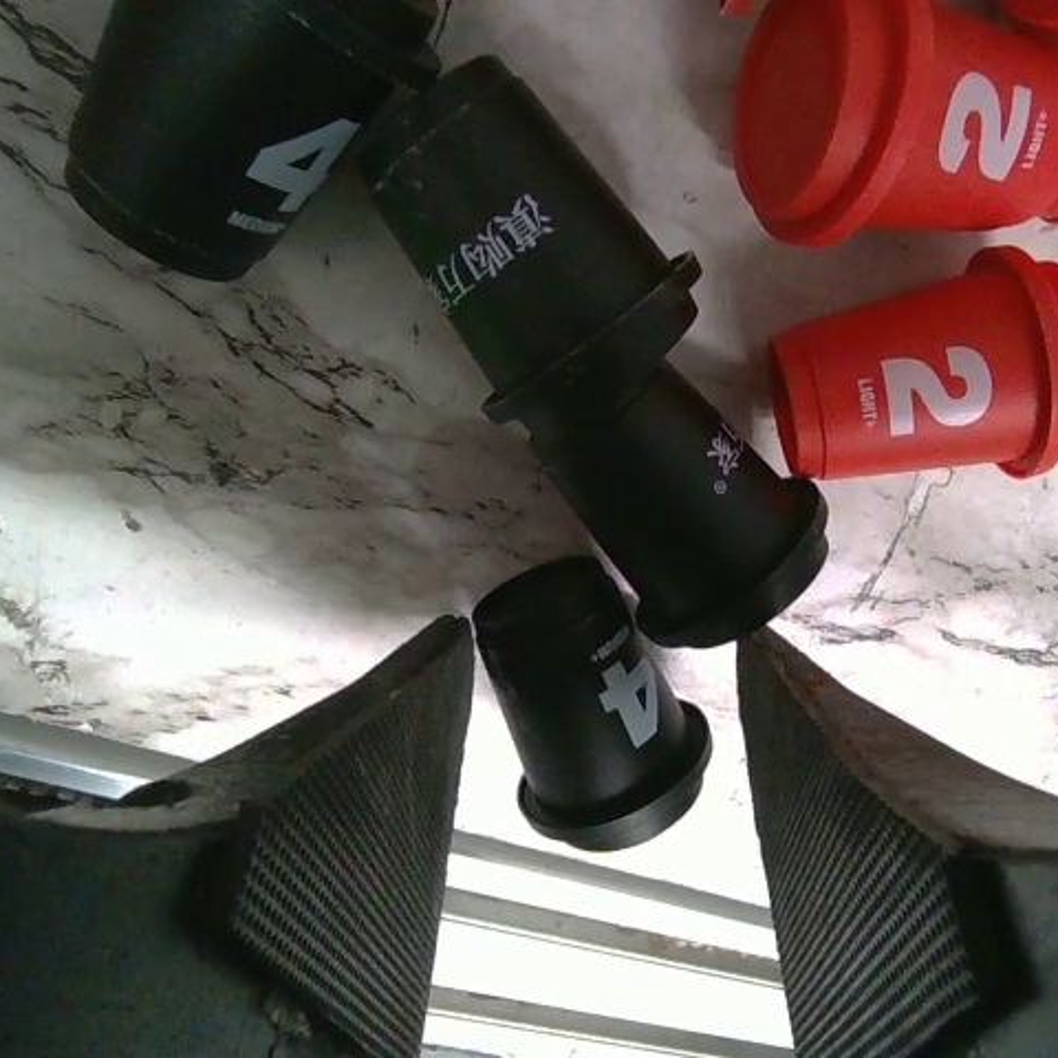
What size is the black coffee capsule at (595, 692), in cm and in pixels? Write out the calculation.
True size ≈ 4.9 cm
Endpoints: (561, 560), (634, 844)
Apparent size = sqrt((634 - 561)^2 + (844 - 560)^2) = 293 px
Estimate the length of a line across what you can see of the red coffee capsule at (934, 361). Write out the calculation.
True size ≈ 2.7 cm
Endpoints: (934, 285), (934, 468)
Apparent size = 468 - 285 = 183 px
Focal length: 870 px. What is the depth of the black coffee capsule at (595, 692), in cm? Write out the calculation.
Distance from the camera = focal length * true size / apparent size = 870 * 4.9 / 293 = 14.5 cm
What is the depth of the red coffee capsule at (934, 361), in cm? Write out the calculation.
Distance from the camera = focal length * true size / apparent size = 870 * 2.7 / 183 = 12.8 cm
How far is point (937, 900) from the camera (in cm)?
6.1
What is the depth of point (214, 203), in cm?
10.0
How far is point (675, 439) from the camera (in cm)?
12.4
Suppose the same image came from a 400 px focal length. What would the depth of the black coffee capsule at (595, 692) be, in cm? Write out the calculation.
Distance from the camera = focal length * true size / apparent size = 400 * 4.9 / 293 = 6.7 cm
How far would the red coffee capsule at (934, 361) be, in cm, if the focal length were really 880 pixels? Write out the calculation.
Distance from the camera = focal length * true size / apparent size = 880 * 2.7 / 183 = 13.0 cm
